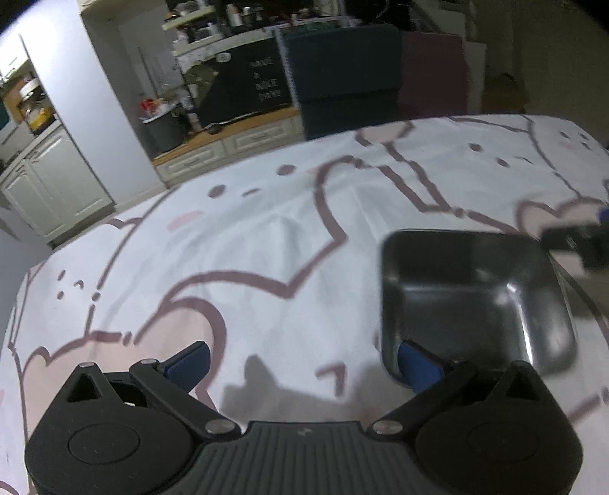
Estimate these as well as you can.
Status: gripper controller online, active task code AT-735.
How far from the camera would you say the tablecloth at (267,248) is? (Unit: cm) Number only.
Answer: 26.3
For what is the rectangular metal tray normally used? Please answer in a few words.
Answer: Holding food or small items
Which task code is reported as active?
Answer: The active task code is AT-735.
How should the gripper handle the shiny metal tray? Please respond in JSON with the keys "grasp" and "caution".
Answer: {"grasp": "close the fingers on either side of one rim", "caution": "keep it level and grip firmly, as smooth metal may slip"}
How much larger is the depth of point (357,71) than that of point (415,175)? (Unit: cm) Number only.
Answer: 47.9
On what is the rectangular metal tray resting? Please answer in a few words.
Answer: On a white patterned tablecloth
